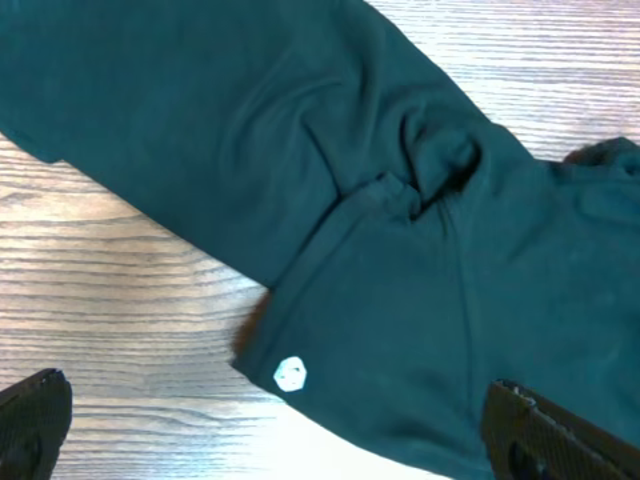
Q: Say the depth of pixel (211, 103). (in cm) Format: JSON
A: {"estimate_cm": 25.6}
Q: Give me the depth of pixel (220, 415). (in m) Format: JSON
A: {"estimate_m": 0.260}
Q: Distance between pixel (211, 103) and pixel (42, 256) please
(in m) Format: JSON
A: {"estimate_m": 0.137}
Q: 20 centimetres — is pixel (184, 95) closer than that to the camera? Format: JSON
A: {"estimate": false}
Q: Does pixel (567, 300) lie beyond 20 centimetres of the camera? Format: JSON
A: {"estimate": true}
